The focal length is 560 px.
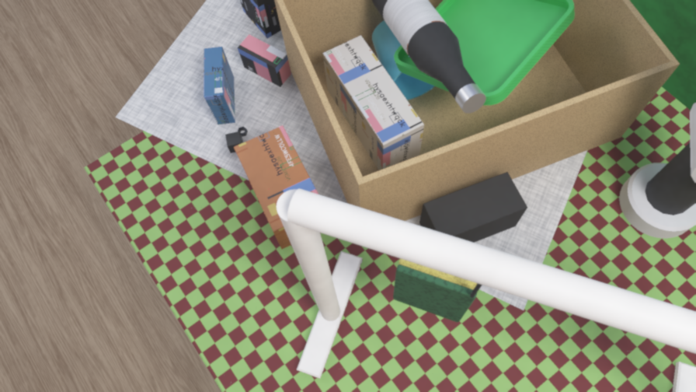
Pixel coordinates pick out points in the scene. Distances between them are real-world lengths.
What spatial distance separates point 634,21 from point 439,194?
0.315 meters

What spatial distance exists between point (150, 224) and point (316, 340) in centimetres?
28.8

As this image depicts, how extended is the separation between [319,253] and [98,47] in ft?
6.462

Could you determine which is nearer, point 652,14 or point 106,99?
point 652,14

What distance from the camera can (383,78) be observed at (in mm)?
749

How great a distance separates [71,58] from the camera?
2088 mm

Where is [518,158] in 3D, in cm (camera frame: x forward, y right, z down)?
(71.9, 21.9, -4.8)

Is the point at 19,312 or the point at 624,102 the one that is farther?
the point at 19,312

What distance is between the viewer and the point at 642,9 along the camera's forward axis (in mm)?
991

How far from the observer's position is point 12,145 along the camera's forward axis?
1.947 m

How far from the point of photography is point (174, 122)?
848mm

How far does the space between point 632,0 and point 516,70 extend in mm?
495

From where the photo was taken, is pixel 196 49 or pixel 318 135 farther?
pixel 196 49

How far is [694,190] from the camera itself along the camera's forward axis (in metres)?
0.650

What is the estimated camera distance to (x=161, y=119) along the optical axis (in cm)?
85.1

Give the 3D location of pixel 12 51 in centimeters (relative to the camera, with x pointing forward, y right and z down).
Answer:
(211.4, -126.5, -54.4)

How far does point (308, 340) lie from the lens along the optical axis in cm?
69.7
